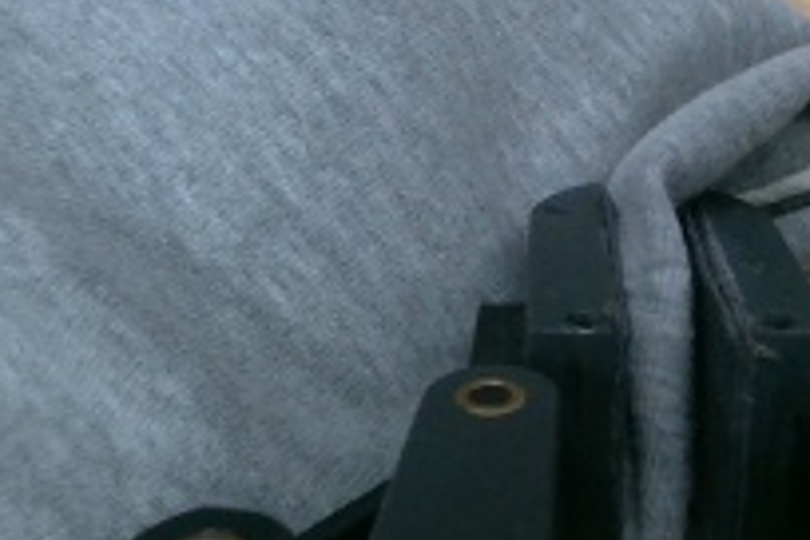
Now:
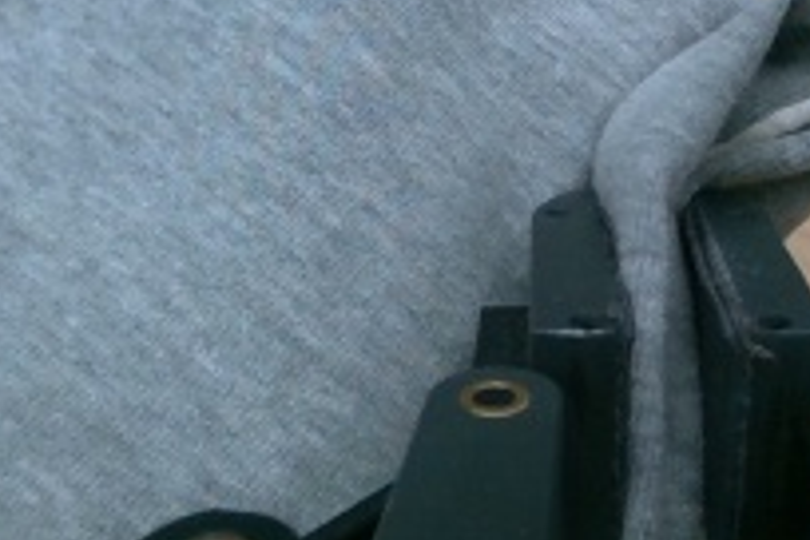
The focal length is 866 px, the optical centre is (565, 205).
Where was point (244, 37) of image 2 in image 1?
out of view
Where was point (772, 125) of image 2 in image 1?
moved
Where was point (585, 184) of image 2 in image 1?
moved
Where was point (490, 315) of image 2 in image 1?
on the gripper
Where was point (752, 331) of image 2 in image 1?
on the gripper
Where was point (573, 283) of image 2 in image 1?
on the gripper
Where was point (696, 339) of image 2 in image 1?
on the gripper
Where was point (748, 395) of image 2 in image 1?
on the gripper
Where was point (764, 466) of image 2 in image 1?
on the gripper
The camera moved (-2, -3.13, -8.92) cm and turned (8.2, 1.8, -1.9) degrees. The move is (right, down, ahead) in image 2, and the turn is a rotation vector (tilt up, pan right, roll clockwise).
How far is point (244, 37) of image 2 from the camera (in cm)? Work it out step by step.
Same point in image 1: out of view, so can't triangulate
Depth by eye ≈ 11.5 cm
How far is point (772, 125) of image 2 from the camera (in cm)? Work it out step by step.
Same point in image 1: it moved, so can't triangulate
Depth by eye ≈ 10.6 cm
